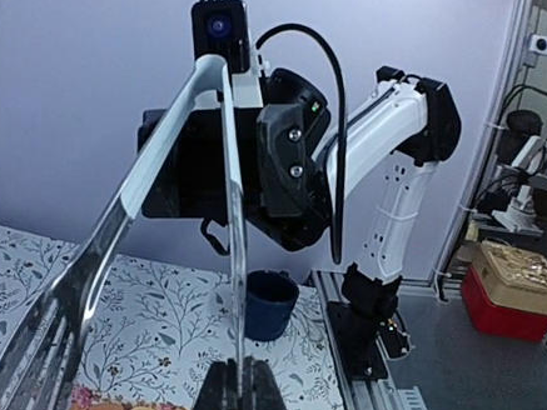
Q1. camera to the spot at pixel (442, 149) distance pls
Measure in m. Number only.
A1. 0.520

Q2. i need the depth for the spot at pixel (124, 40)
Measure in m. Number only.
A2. 0.681

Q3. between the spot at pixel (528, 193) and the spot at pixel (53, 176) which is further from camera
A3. spot at pixel (528, 193)

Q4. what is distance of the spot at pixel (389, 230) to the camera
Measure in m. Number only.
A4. 0.583

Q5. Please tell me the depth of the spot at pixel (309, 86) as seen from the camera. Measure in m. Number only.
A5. 0.338

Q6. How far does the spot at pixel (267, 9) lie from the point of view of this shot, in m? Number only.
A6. 0.677

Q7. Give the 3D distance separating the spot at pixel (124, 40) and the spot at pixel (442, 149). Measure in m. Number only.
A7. 0.552

